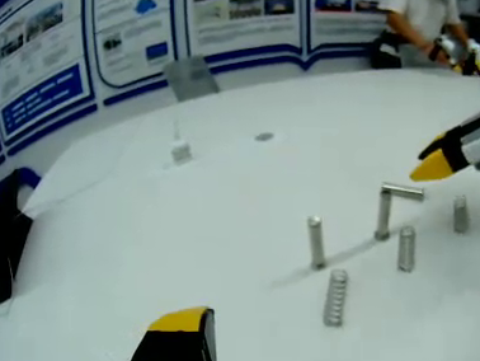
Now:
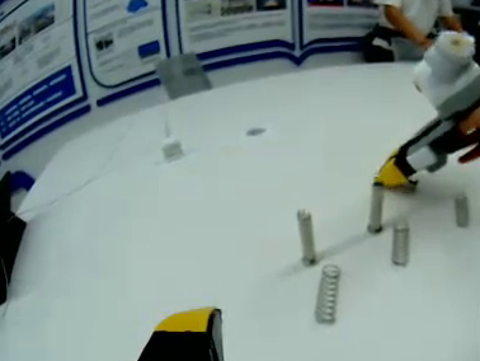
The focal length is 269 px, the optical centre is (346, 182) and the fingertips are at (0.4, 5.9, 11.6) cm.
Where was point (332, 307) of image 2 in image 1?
[339, 310]
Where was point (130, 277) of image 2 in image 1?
[136, 278]
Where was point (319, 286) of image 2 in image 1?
[327, 291]
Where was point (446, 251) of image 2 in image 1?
[452, 257]
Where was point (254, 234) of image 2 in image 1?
[263, 239]
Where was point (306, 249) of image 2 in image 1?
[315, 255]
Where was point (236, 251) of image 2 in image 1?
[245, 255]
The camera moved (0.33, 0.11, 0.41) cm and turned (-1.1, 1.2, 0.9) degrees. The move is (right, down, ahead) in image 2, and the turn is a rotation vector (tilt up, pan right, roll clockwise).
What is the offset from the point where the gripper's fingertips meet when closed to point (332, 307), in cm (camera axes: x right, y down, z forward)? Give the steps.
Match in image 1: (339, 310)
Lens distortion: too large to triangulate
Estimated depth ≈ 20.5 cm
Right of the camera ≈ -1.2 cm
Down from the camera ≈ 10.2 cm
Offset = (right, down, depth) - fingertips = (-1.2, 10.2, 20.5) - (0.4, 5.9, 11.6) = (-1.6, 4.3, 8.9) cm
Between the fingers? no
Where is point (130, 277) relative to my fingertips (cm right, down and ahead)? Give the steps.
Match in image 1: (136, 278)
Lens distortion: too large to triangulate
Estimated depth ≈ 20.8 cm
Right of the camera ≈ -23.5 cm
Down from the camera ≈ 10.3 cm
Offset = (right, down, depth) - fingertips = (-23.5, 10.3, 20.8) - (0.4, 5.9, 11.6) = (-23.9, 4.4, 9.2) cm
Between the fingers? no
